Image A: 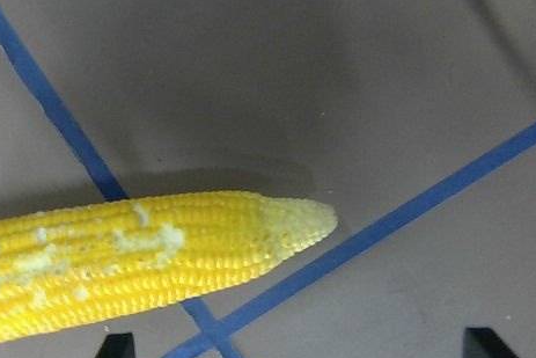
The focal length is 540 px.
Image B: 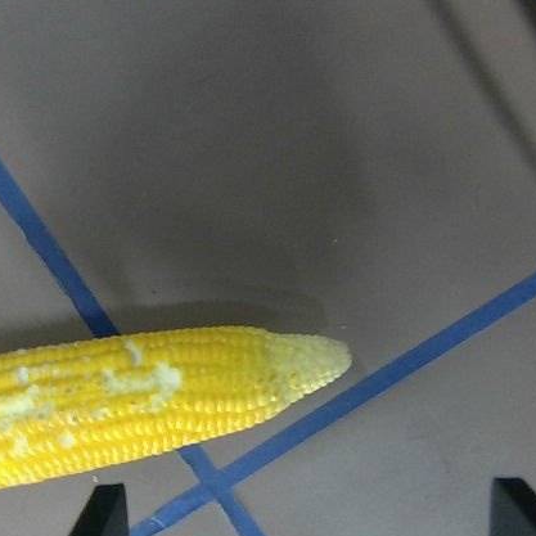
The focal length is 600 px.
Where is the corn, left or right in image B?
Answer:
left
